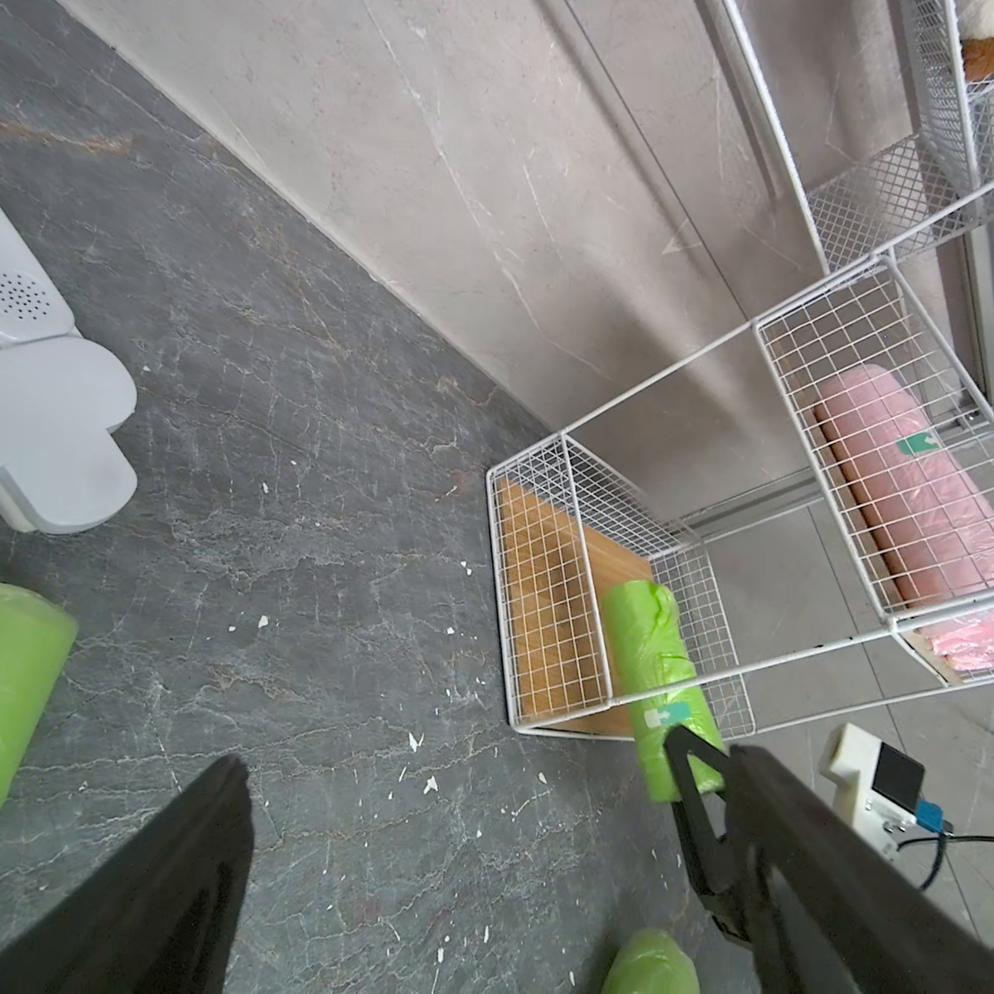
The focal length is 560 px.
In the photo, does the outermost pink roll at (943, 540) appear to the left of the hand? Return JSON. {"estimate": false}
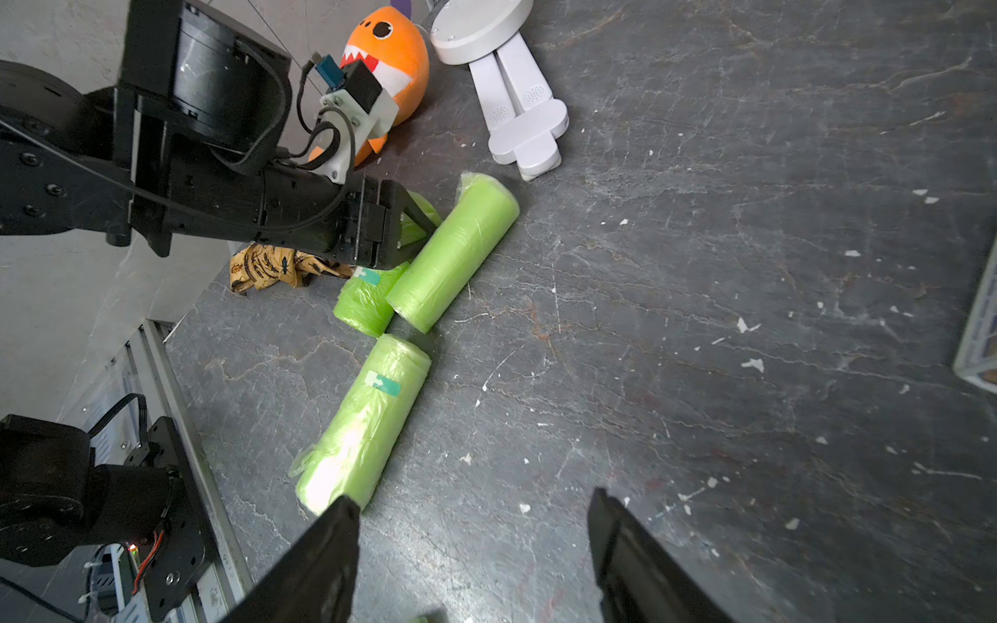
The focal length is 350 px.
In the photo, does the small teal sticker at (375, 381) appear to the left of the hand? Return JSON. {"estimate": true}
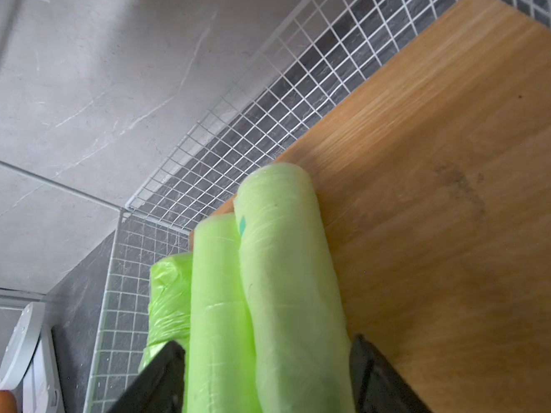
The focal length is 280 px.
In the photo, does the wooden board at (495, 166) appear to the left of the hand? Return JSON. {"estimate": false}
